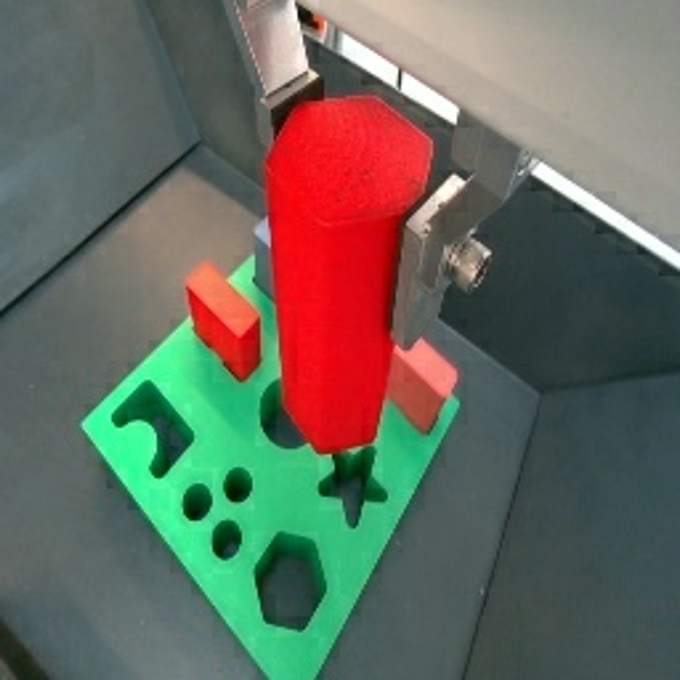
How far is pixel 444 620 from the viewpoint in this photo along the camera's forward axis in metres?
0.346

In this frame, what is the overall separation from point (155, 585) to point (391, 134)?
321 millimetres

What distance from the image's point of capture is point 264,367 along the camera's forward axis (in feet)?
1.215

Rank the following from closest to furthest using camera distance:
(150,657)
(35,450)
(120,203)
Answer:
(150,657) → (35,450) → (120,203)

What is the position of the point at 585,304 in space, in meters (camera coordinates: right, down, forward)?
(0.243, -0.026, 0.394)

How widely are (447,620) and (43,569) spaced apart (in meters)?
0.328

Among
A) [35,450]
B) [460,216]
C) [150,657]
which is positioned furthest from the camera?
[35,450]

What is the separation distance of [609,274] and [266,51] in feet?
1.186

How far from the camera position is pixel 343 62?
1.405 feet

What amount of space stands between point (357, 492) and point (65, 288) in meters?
0.345

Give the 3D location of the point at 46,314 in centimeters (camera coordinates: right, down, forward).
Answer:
(-29.3, -1.9, 42.1)

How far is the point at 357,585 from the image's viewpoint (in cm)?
30.2

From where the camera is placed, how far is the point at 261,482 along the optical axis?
32.6 cm

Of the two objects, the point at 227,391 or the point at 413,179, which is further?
the point at 227,391

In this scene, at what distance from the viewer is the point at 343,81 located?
0.433m

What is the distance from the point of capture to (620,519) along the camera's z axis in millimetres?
323

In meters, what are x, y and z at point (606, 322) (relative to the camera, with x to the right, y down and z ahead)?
(0.261, -0.012, 0.391)

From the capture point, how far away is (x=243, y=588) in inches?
11.47

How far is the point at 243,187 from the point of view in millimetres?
537

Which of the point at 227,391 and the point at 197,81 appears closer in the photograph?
the point at 227,391

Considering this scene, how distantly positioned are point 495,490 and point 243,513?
24.4 centimetres

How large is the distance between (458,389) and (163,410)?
0.298 metres

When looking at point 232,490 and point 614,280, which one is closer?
point 232,490
